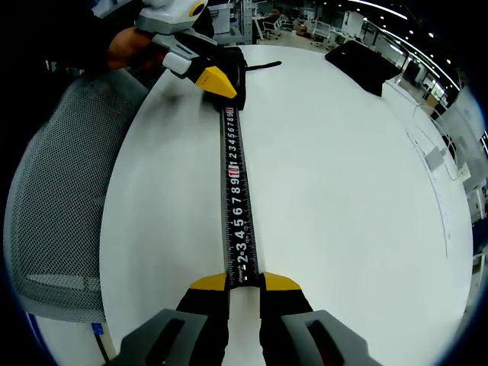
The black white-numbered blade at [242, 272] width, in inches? Approximately 0.8 in
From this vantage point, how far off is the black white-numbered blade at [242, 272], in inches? Approximately 4.2 in
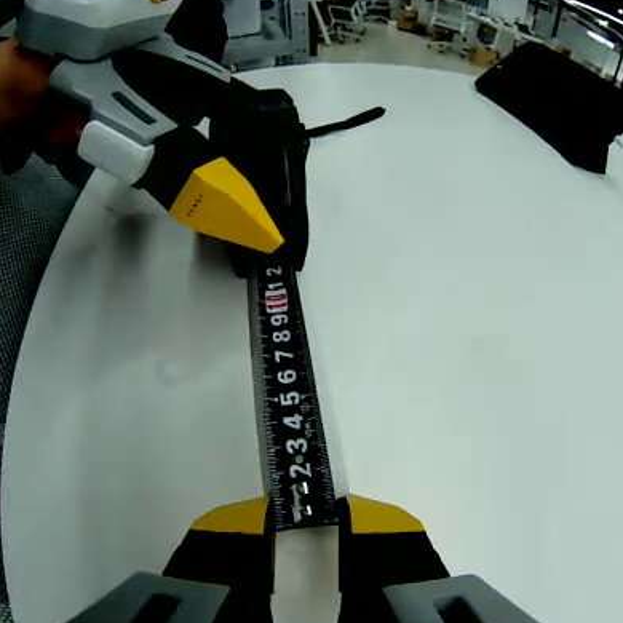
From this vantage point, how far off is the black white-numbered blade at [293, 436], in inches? Approximately 4.5 in
